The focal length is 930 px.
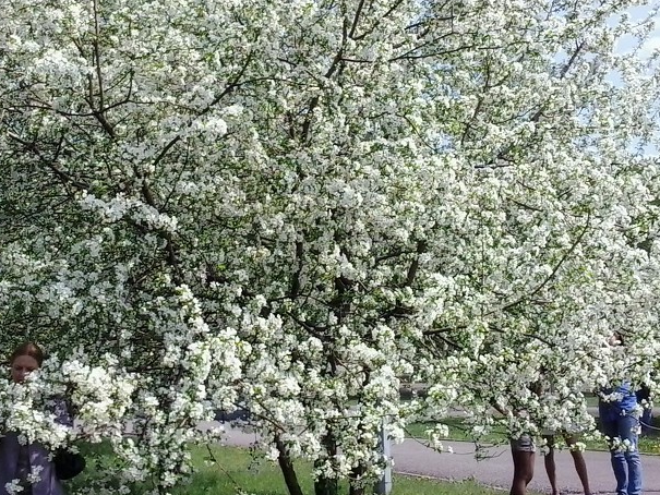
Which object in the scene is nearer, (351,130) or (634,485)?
(351,130)

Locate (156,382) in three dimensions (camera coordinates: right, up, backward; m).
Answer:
(-1.04, -0.81, -5.54)

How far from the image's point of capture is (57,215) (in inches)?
241

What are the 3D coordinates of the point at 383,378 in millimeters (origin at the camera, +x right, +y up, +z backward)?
(296, -737, -5267)

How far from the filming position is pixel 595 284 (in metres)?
6.15

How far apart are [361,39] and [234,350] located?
239 centimetres

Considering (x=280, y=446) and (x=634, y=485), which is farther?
(x=634, y=485)

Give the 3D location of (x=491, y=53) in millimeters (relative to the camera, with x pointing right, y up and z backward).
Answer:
(1183, 1427, -6981)

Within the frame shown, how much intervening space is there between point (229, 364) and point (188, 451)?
113cm

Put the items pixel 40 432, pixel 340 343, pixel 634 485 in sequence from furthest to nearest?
pixel 634 485 > pixel 340 343 > pixel 40 432

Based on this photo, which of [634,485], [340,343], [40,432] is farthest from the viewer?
[634,485]

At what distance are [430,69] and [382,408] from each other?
2.65 m

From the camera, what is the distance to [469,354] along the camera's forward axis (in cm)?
583

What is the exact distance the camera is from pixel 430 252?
6023 mm

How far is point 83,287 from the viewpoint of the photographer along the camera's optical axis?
18.2 ft

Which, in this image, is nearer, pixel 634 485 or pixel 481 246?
pixel 481 246

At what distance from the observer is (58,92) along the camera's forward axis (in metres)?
5.55

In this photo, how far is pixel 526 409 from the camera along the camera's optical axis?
6.33 meters

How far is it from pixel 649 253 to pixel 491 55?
1.84 metres

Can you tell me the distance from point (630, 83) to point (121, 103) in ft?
17.6

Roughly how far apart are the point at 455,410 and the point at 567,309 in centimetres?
96

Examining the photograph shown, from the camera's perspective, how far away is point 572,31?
7.71 metres

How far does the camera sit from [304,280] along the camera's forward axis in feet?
19.7
